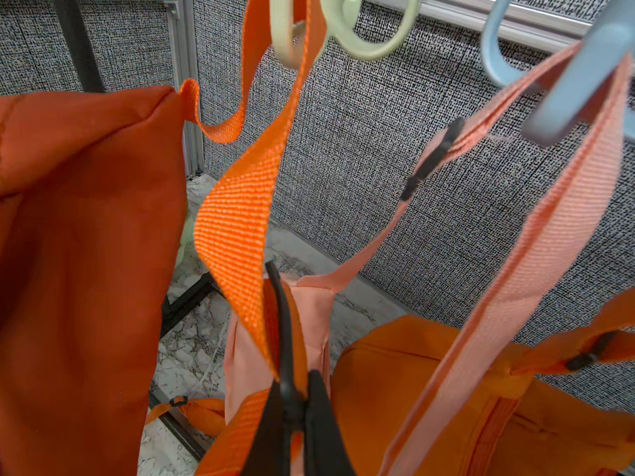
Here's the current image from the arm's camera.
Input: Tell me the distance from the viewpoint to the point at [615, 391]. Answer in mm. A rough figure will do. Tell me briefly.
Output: The point at [615, 391] has a depth from the camera of 501 mm.
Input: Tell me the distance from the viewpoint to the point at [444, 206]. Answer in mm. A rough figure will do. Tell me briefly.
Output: The point at [444, 206] has a depth from the camera of 502 mm.
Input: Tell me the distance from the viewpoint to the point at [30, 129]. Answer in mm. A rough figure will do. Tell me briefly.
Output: The point at [30, 129] has a depth from the camera of 92 mm.
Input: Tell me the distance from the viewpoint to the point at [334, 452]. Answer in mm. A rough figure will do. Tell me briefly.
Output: The point at [334, 452] has a depth from the camera of 63 mm.
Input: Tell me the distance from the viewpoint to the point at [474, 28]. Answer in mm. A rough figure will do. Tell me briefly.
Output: The point at [474, 28] has a depth from the camera of 334 mm.
